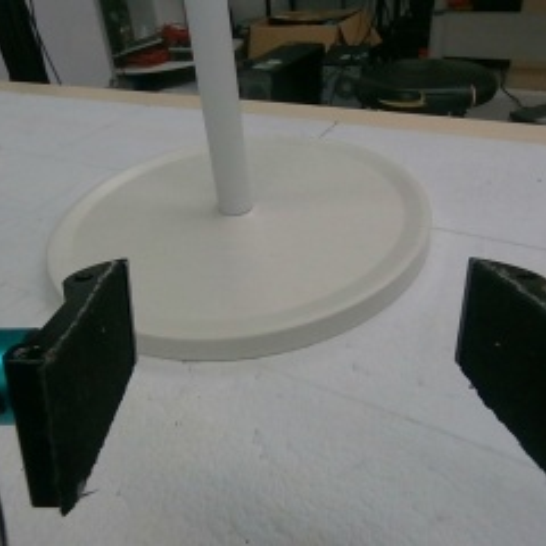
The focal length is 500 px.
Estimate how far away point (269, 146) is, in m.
0.345
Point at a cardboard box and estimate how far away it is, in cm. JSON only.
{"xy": [317, 28], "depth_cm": 231.1}
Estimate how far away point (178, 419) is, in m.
0.179
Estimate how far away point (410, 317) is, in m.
0.210
